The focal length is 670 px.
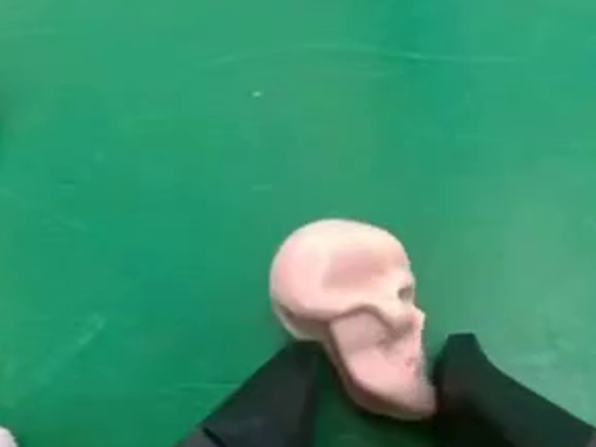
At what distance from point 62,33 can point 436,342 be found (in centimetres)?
9.5

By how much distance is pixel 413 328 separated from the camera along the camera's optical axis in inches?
3.95

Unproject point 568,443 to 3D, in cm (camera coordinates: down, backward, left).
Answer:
(2.3, -6.9, -2.9)

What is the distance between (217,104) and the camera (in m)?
0.13

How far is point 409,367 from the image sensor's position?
0.319 feet

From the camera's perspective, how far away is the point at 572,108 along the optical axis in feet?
0.40

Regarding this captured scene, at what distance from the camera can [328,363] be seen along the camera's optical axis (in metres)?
0.10

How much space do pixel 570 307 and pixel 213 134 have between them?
0.227 feet

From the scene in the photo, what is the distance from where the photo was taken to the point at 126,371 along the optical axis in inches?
4.36

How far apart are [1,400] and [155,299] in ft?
0.10

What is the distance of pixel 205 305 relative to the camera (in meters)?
0.11

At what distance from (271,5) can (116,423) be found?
0.275 ft

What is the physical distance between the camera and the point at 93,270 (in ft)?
0.39

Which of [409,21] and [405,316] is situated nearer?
[405,316]

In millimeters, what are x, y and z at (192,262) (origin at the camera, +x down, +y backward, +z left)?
(7, -116, 18)

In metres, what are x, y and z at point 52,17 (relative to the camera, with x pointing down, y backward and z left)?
(-0.042, -0.139, 0.050)

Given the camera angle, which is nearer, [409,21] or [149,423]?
[149,423]

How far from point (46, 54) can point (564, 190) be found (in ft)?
0.34

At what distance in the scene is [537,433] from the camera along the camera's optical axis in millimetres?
72
